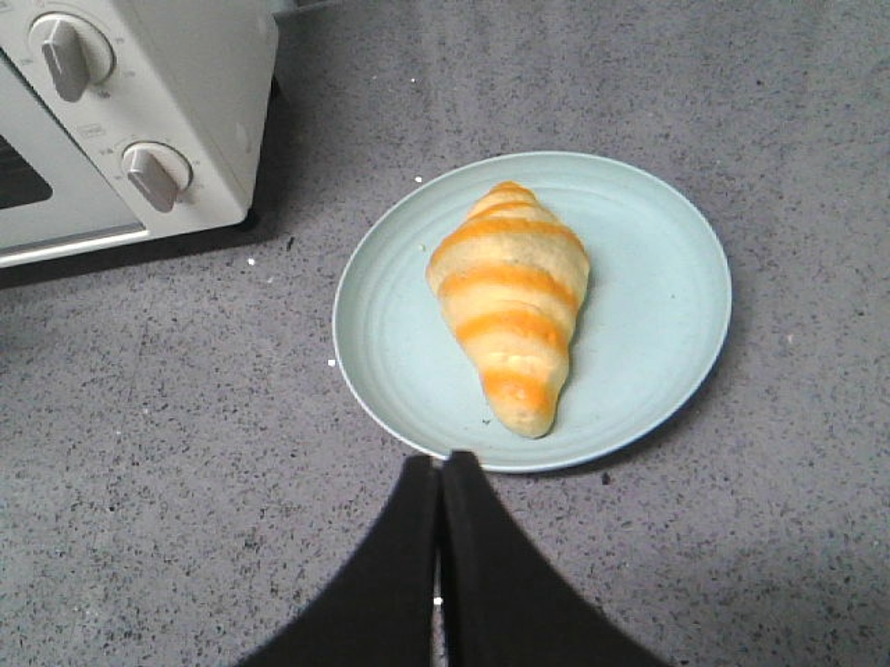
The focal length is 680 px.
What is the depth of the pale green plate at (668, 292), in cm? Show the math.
Physical span ≈ 19.8 cm
Edge pixels: (334, 312), (730, 312)
Span in the image = 730 − 334 = 396 px
Distance = focal length × physical span ÷ span in the image = 680 × 19.8 ÷ 396 = 34.0 cm
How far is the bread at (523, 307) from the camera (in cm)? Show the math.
Physical span ≈ 7.8 cm
Edge pixels: (459, 342), (590, 272)
Span in the image = √((590 − 459)² + (342 − 272)²) = 149 px
Distance = focal length × physical span ÷ span in the image = 680 × 7.8 ÷ 149 = 35.6 cm
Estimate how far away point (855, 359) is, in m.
0.318
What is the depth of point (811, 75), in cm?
43.4
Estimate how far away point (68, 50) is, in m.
0.312
